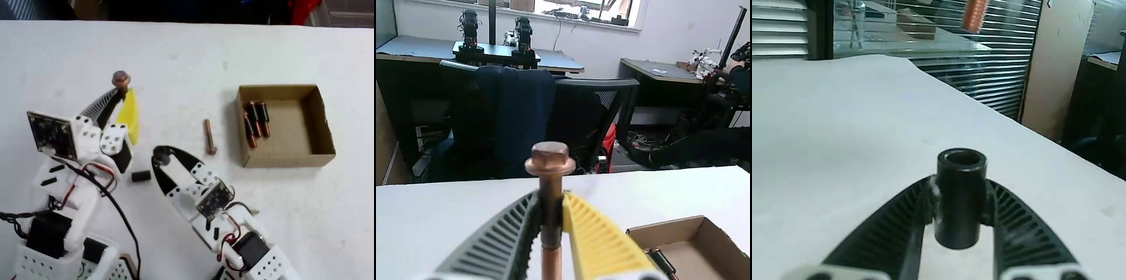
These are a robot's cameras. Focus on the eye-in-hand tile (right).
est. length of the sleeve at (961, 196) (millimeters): 41
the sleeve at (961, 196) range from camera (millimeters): 114
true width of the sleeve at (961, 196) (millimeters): 21
